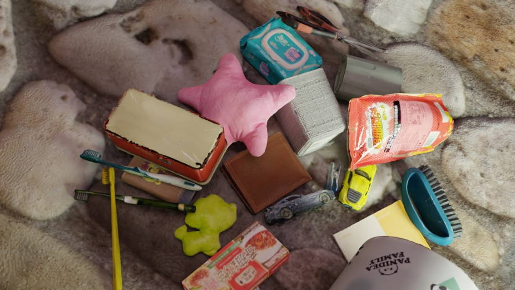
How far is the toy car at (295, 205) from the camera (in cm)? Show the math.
Edge pixels: (264, 217), (332, 190)
True size: about 11.7 cm
Size in pixels = sqrt((332 - 264)^2 + (217 - 190)^2) = 73 px
Focal length: about 510 px
Depth = focal length * true size / size in pixels = 510 * 11.7 / 73 = 81.7 cm
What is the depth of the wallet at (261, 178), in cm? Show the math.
Edge pixels: (236, 193), (296, 155)
True size: about 11.7 cm
Size in pixels = sqrt((296 - 236)^2 + (193 - 155)^2) = 71 px
Depth = focal length * true size / size in pixels = 510 * 11.7 / 71 = 84.0 cm
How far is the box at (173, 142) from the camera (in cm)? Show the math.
Edge pixels: (111, 111), (221, 159)
True size: about 18.0 cm
Size in pixels = sqrt((221 - 111)^2 + (159 - 111)^2) = 120 px
Depth = focal length * true size / size in pixels = 510 * 18.0 / 120 = 76.5 cm
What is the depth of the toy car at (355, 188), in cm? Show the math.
Edge pixels: (369, 165), (354, 210)
True size: about 8.1 cm
Size in pixels = sqrt((369 - 354)^2 + (210 - 165)^2) = 47 px
Depth = focal length * true size / size in pixels = 510 * 8.1 / 47 = 87.9 cm
